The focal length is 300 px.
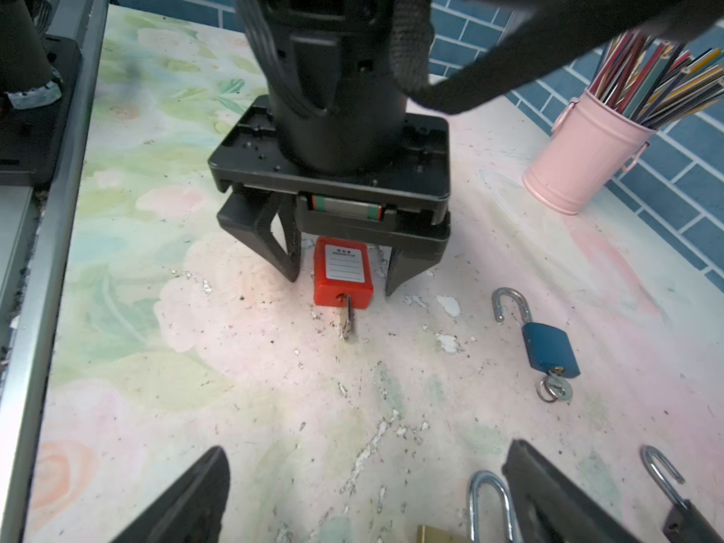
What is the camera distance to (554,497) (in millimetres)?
69

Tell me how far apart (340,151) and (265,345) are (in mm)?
120

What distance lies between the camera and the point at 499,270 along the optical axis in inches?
11.90

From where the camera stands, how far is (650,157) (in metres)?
0.51

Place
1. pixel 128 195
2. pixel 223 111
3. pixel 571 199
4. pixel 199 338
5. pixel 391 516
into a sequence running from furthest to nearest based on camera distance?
pixel 571 199 > pixel 223 111 > pixel 128 195 > pixel 199 338 > pixel 391 516

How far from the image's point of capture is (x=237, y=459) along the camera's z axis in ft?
0.48

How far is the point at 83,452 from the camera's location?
0.437 ft

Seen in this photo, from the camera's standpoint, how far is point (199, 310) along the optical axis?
0.19 metres

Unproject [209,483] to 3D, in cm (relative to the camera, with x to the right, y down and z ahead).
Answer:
(-4.0, 5.3, 7.9)

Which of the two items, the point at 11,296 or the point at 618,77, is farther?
the point at 618,77

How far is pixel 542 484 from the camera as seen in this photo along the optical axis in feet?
0.24

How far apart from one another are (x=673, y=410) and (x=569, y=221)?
9.18 inches

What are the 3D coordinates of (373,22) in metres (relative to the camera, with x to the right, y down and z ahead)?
(0.004, -0.068, 0.092)

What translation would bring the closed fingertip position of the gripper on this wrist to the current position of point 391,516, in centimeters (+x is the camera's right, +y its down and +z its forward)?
(1.5, 6.2, 5.9)

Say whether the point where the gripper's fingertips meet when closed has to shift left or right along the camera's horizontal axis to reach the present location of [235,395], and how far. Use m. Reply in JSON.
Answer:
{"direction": "left", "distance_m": 0.068}

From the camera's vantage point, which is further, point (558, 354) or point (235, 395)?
point (558, 354)

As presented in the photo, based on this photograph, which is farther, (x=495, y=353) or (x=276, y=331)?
(x=495, y=353)

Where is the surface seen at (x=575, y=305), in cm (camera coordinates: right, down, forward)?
(21.5, 3.2, 30.6)

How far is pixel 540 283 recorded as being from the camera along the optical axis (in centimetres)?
31.0

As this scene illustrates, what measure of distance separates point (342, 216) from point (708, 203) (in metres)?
0.62

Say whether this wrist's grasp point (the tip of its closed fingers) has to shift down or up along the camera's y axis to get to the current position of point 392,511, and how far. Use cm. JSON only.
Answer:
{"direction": "down", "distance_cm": 6.1}

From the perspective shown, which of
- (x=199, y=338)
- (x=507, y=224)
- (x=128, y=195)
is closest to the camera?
(x=199, y=338)

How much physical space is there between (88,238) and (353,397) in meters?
0.19

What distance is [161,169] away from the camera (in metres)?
0.25

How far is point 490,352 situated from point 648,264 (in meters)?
0.34

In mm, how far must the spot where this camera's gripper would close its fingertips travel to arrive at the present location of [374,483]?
83

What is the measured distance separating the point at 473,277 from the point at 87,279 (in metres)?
0.28
